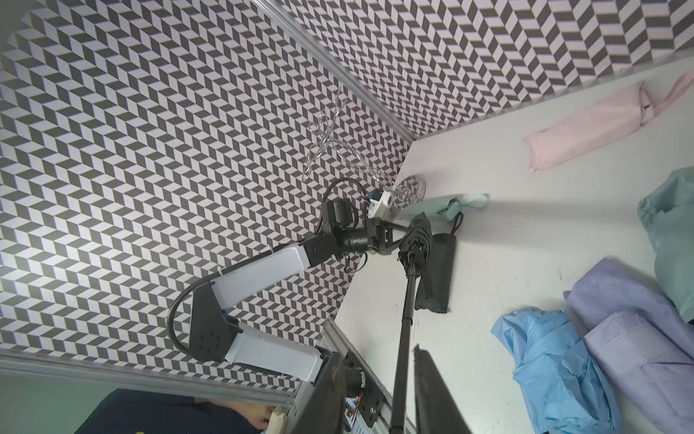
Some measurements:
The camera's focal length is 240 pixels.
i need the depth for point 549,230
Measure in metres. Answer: 0.406 metres.
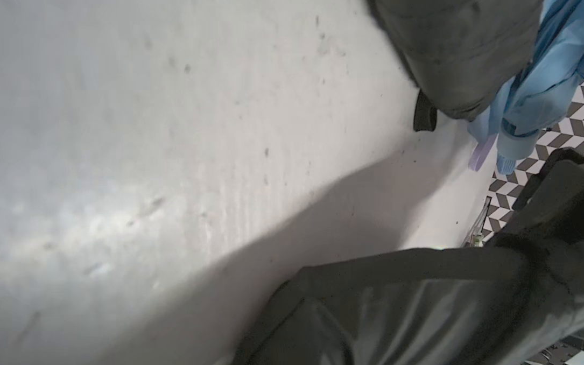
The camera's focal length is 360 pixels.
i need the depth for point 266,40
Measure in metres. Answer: 0.065 metres.
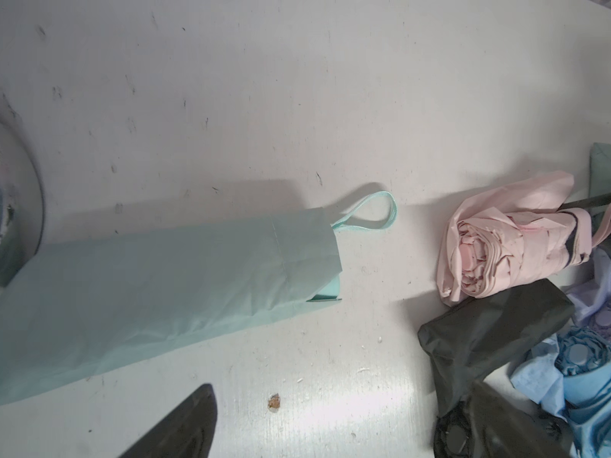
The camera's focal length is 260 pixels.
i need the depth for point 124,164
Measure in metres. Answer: 0.185 metres.
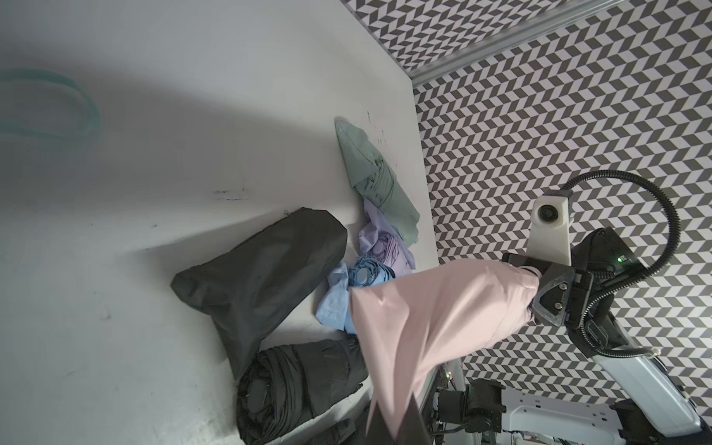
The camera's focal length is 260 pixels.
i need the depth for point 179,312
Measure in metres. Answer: 0.189 metres.
